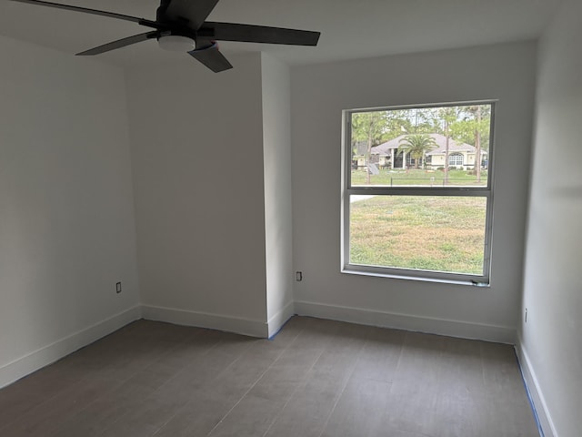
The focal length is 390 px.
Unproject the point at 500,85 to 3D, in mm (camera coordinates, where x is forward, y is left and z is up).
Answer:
(3102, -1652, 1050)

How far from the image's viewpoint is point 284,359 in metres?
3.13

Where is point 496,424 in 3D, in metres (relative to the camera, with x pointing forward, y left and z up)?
(2.31, -1.21, -1.21)

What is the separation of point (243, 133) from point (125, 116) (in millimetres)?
1256

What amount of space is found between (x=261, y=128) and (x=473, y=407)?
2.53m

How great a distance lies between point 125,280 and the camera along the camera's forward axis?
3.82 meters

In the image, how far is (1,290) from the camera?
9.09 feet

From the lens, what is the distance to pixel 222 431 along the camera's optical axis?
2.29m

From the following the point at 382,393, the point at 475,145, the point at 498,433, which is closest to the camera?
the point at 498,433

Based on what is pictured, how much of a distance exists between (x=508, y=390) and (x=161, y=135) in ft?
11.3

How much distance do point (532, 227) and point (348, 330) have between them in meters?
1.74

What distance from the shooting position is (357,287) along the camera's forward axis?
3.77 m

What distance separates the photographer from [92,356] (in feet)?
10.5

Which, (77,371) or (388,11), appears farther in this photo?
(77,371)

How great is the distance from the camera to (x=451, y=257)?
11.6 ft

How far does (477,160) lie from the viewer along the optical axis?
10.9 feet

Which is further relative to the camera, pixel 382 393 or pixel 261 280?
pixel 261 280

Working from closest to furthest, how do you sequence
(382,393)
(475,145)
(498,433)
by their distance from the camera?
(498,433) → (382,393) → (475,145)

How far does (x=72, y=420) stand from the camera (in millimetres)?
2420

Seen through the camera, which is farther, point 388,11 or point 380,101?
point 380,101

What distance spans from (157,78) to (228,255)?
1730 mm

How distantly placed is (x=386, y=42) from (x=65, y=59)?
2.53m

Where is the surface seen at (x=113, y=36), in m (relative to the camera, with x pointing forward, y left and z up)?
(2.77, 1.25, 1.28)
